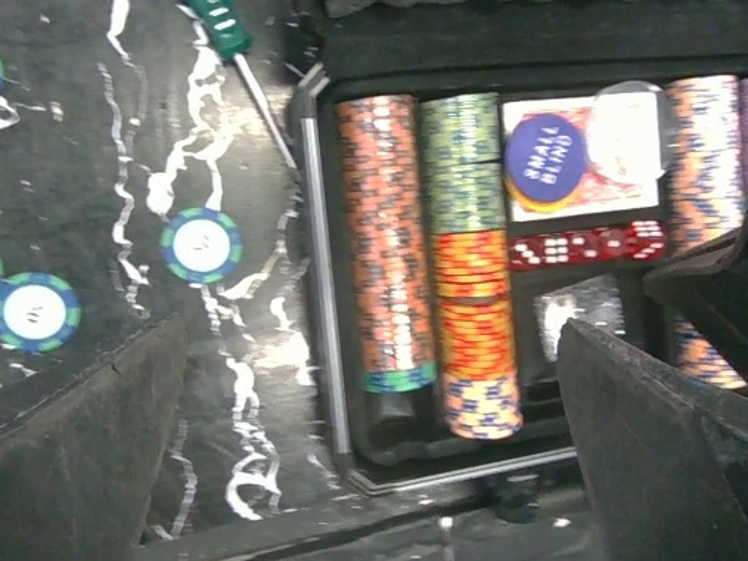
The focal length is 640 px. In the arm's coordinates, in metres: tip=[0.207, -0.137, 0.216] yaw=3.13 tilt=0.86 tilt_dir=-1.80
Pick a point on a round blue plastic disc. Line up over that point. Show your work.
Round blue plastic disc: pixel (548, 160)
Spot straight below the gripper: (280, 270)
Error right in the picture: about 0.138 m
Error up in the picture: about 0.060 m
Picture right, in the arm's axes = (cos(yaw), sin(yaw)) = (cos(3.13), sin(3.13)) = (-1.000, 0.012)
Picture up, in the arm's axes = (-sin(yaw), cos(yaw)) = (-0.012, -1.000)
Move = error right * picture right + error up * picture up = 0.138 * (-1.000, 0.012) + 0.060 * (-0.012, -1.000) = (-0.139, -0.058) m
Target = tip + move = (0.207, -0.137) + (-0.139, -0.058) = (0.068, -0.195) m
Distance to move = sqrt((-0.139)^2 + (-0.058)^2) = 0.151 m
Already lined up (within 0.02 m)? 0.151 >= 0.02, so no
